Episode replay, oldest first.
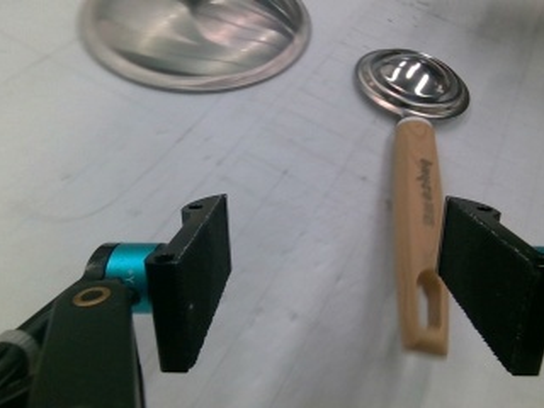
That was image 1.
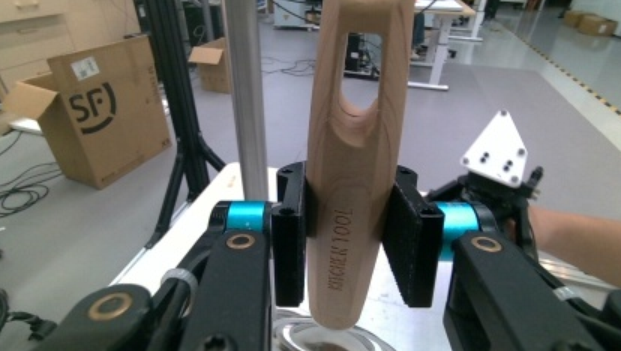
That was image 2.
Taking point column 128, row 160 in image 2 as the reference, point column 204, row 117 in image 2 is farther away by 59.1 cm.
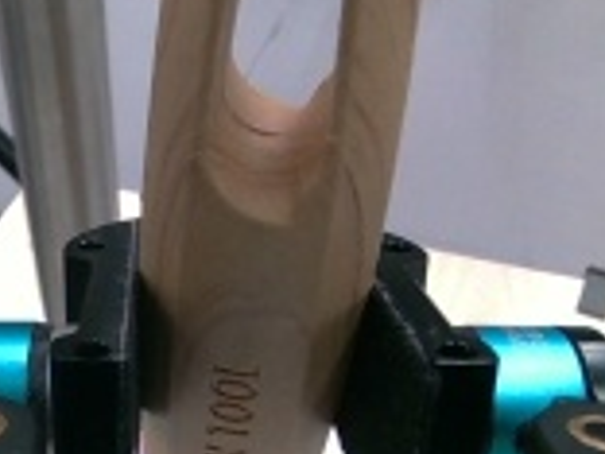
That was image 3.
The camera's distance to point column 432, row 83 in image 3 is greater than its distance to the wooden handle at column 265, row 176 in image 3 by 201.9 cm.
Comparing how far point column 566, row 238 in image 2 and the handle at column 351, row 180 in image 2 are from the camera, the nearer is the handle at column 351, row 180 in image 2.
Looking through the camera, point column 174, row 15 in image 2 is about 113.6 cm away.
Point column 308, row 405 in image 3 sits 9.7 cm from the camera.
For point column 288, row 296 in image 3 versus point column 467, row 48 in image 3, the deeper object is point column 467, row 48 in image 3.
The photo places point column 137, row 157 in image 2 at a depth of 181.4 cm.
